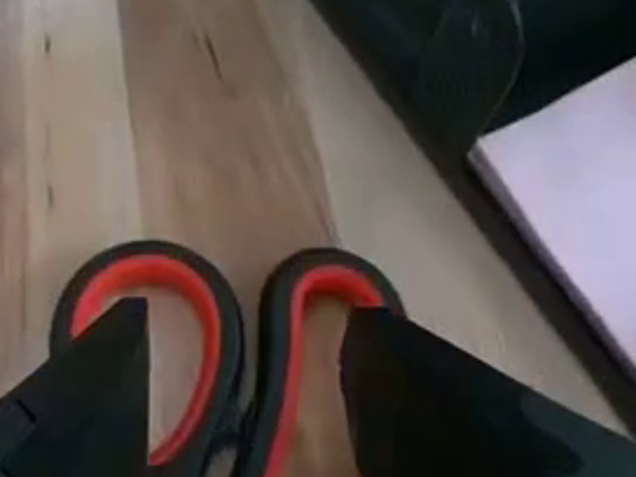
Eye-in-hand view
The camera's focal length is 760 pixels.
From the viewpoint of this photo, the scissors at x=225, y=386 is 146 mm away.
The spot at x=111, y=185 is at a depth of 167 mm.
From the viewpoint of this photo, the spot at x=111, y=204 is 165 mm away.
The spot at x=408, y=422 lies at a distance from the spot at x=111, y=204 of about 102 mm.
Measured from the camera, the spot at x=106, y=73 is 179 mm away.
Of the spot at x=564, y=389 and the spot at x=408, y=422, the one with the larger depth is the spot at x=564, y=389.
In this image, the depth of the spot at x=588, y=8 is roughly 187 mm.
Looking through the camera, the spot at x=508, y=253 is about 176 mm away.
